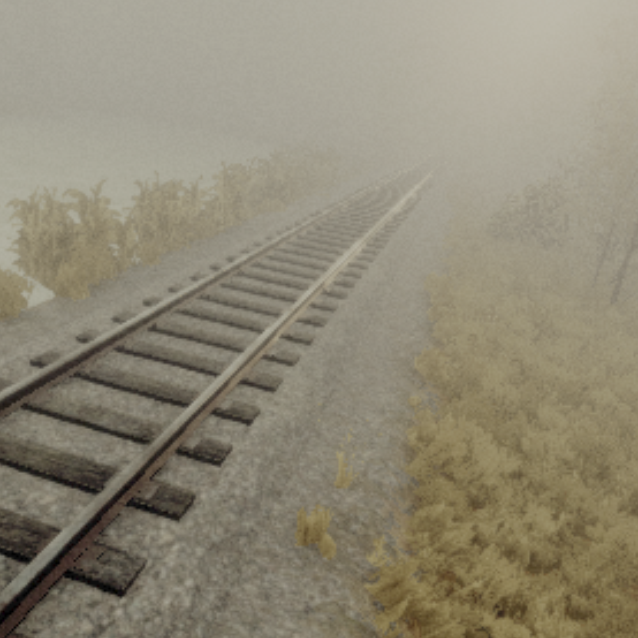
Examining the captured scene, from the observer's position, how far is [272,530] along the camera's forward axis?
19.1 ft

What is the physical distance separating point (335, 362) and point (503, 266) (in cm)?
1189

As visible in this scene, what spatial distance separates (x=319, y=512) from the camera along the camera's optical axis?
5673 mm

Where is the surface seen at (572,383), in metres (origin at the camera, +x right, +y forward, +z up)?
(3.63, 11.40, -0.98)

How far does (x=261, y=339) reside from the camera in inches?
362

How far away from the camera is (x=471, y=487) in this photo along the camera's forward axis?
25.5 ft

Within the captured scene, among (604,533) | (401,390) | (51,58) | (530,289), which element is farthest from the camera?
(51,58)

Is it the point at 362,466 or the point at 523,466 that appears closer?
the point at 362,466

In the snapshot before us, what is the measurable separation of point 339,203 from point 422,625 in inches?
760

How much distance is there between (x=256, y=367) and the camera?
350 inches

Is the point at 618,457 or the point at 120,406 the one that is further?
the point at 618,457

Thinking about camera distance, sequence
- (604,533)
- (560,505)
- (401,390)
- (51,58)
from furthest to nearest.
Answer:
(51,58)
(401,390)
(560,505)
(604,533)

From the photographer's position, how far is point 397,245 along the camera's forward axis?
1979 cm

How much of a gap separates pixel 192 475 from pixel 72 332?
3536 mm

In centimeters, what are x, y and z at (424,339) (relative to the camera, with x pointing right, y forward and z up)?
(169, 1271, -38)

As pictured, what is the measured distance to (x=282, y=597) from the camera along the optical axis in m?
5.04

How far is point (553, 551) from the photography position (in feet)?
23.8

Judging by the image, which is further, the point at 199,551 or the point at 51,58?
the point at 51,58

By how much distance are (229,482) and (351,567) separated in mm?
1240

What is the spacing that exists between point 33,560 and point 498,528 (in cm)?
484

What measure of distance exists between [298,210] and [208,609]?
65.0 ft

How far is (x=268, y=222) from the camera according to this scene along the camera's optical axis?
67.8 feet
